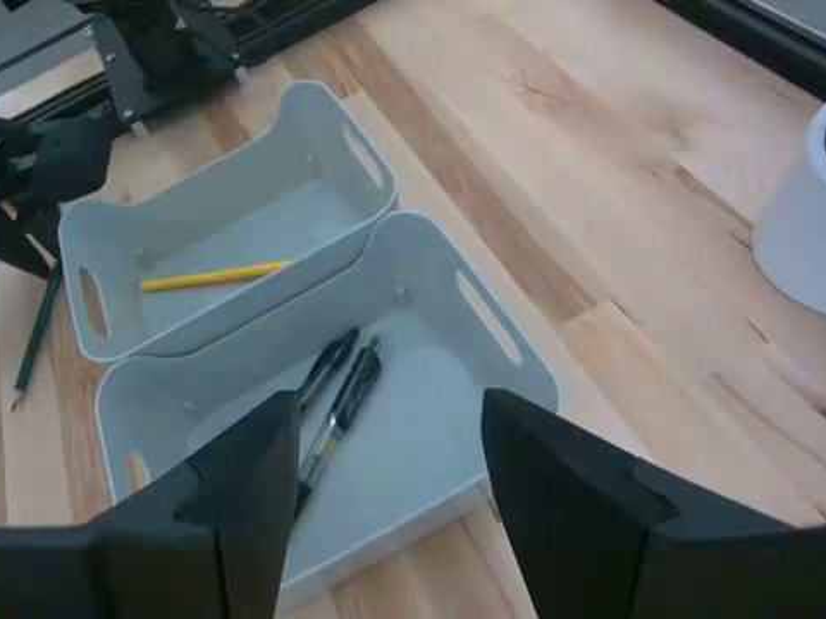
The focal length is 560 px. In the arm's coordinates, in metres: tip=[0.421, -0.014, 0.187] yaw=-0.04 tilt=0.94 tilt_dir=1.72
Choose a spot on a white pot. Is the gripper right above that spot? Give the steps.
White pot: pixel (819, 232)
Where the gripper would land: (459, 562)
Offset right in the picture ≈ 0.186 m
Offset up in the picture ≈ 0.130 m
Picture right, in the arm's axes = (cos(yaw), sin(yaw)) = (cos(-0.04), sin(-0.04)) = (0.999, -0.040)
Picture up, in the arm's axes = (-sin(yaw), cos(yaw)) = (0.040, 0.999)
Move = offset right * picture right + offset up * picture up = 0.186 * (0.999, -0.040) + 0.130 * (0.040, 0.999) = (0.191, 0.122) m
New position = tip + move = (0.421, -0.014) + (0.191, 0.122) = (0.612, 0.108) m
Distance to move = sqrt(0.191^2 + 0.122^2) = 0.227 m
Lined up (within 0.02 m)? 0.227 >= 0.02, so no
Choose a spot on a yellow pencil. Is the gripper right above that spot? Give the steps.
Yellow pencil: pixel (207, 277)
Where the gripper would land: (459, 562)
Offset right in the picture ≈ -0.156 m
Offset up in the picture ≈ 0.193 m
Picture right, in the arm's axes = (cos(yaw), sin(yaw)) = (cos(-0.04), sin(-0.04)) = (0.999, -0.040)
Picture up, in the arm's axes = (-sin(yaw), cos(yaw)) = (0.040, 0.999)
Move = offset right * picture right + offset up * picture up = -0.156 * (0.999, -0.040) + 0.193 * (0.040, 0.999) = (-0.148, 0.199) m
New position = tip + move = (0.421, -0.014) + (-0.148, 0.199) = (0.273, 0.185) m
Distance to move = sqrt((-0.148)^2 + 0.199^2) = 0.248 m
Lined up (within 0.02 m)? 0.248 >= 0.02, so no
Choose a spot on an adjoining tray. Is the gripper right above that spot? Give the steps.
Adjoining tray: pixel (401, 482)
Where the gripper would land: (459, 562)
Offset right in the picture ≈ -0.026 m
Offset up in the picture ≈ 0.040 m
Picture right, in the arm's axes = (cos(yaw), sin(yaw)) = (cos(-0.04), sin(-0.04)) = (0.999, -0.040)
Picture up, in the arm's axes = (-sin(yaw), cos(yaw)) = (0.040, 0.999)
Move = offset right * picture right + offset up * picture up = -0.026 * (0.999, -0.040) + 0.040 * (0.040, 0.999) = (-0.024, 0.041) m
New position = tip + move = (0.421, -0.014) + (-0.024, 0.041) = (0.397, 0.027) m
Distance to move = sqrt((-0.024)^2 + 0.041^2) = 0.048 m
Lined up (within 0.02 m)? 0.048 >= 0.02, so no
